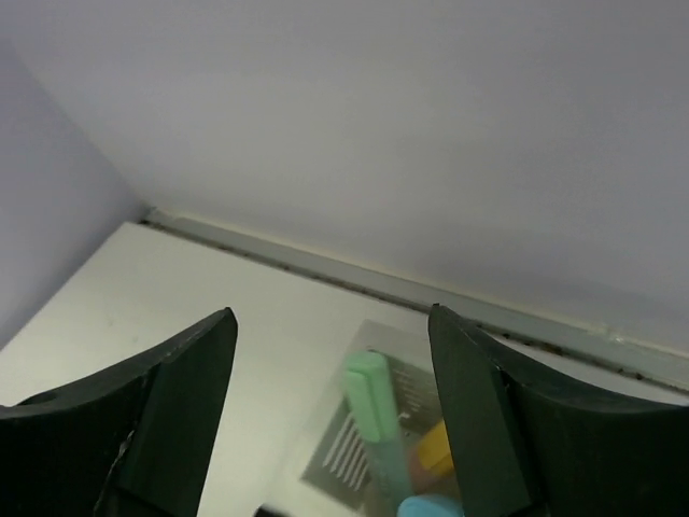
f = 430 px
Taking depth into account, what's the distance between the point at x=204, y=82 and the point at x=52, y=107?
0.280 metres

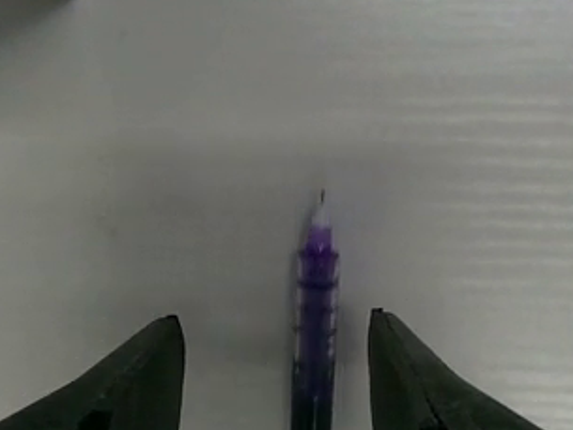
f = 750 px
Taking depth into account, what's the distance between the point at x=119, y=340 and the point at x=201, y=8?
0.080 metres

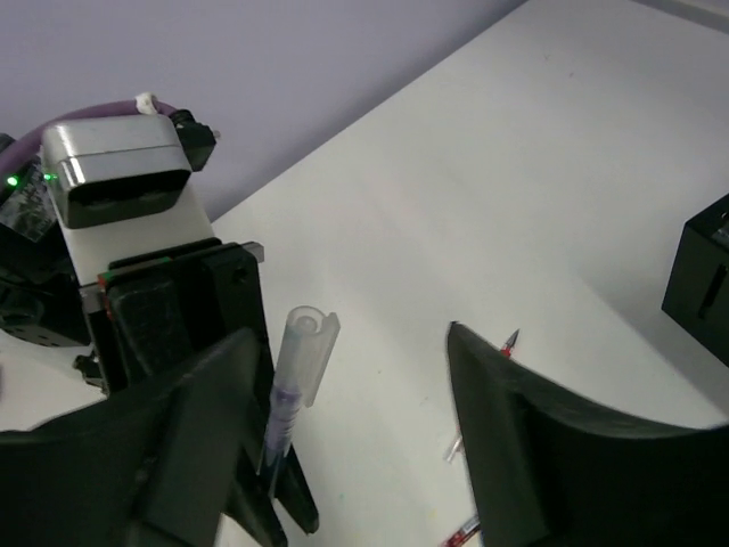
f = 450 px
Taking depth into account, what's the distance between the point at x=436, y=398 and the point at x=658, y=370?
0.185 metres

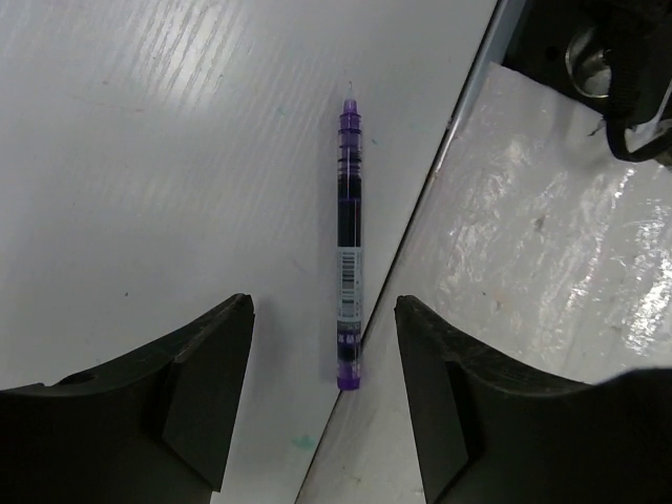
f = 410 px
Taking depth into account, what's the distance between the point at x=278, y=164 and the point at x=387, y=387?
0.102 metres

